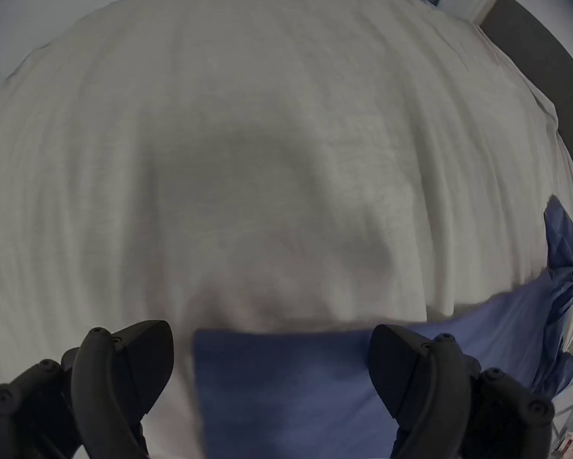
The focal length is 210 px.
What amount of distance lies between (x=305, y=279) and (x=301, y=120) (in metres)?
0.096

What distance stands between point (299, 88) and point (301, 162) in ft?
0.208

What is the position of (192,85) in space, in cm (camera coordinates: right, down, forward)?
(-6.8, -10.7, 12.5)

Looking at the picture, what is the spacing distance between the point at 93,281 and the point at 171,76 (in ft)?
0.529

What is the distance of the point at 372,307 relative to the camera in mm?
104

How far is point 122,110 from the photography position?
0.116 meters

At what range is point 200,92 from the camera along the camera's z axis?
12.4cm

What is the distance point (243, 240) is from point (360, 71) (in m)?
0.167

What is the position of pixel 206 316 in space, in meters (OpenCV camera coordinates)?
(-0.039, 0.043, 0.095)

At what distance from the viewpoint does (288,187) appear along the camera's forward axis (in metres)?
0.113

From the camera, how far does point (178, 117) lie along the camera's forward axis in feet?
0.385

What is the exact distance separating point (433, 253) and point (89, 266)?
212 mm

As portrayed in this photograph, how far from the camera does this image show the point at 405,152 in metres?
0.127

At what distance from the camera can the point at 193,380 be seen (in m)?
0.086

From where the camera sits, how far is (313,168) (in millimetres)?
117

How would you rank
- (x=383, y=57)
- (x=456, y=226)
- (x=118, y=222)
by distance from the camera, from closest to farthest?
(x=118, y=222)
(x=456, y=226)
(x=383, y=57)

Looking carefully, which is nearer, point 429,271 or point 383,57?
point 429,271

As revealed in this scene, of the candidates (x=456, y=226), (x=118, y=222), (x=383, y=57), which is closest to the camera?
(x=118, y=222)

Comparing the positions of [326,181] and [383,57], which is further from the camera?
[383,57]

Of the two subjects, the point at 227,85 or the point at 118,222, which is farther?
the point at 227,85

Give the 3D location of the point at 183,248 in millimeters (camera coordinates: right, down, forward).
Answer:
(-52, 10, 100)

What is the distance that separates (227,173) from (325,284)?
0.257ft

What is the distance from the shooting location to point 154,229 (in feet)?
0.330
